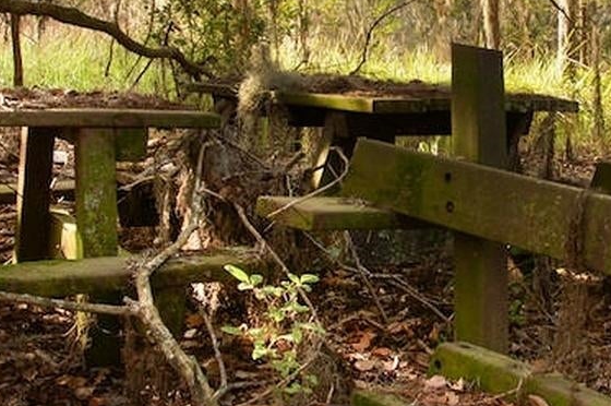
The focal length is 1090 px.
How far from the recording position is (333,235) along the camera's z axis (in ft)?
20.6

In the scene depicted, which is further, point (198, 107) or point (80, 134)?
point (198, 107)

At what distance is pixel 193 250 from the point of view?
5.03 metres

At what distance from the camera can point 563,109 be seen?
6459mm

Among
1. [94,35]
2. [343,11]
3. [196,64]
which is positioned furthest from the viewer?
[343,11]

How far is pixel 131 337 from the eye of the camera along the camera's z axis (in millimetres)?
4205

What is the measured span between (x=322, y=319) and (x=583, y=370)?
1422mm

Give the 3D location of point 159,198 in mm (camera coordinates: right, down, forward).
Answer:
(-768, -33, 6006)

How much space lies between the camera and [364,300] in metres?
5.93

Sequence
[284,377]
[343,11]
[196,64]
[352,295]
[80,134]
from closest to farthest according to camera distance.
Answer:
[284,377], [80,134], [352,295], [196,64], [343,11]

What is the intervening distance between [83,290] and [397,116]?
2.31m

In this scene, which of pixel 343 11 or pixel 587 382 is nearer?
pixel 587 382

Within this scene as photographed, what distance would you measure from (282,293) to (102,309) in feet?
2.50

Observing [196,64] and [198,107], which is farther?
[196,64]

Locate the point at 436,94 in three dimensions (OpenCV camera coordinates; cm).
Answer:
(73, -60, 599)

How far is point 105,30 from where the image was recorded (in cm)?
933

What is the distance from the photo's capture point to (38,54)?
16081 millimetres

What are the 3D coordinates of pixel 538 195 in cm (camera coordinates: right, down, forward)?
(85, -2, 396)

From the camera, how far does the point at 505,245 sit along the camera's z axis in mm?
4297

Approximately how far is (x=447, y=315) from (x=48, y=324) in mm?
1972

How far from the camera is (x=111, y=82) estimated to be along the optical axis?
1449 centimetres

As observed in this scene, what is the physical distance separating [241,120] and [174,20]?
410 centimetres

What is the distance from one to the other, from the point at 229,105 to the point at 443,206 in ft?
8.65
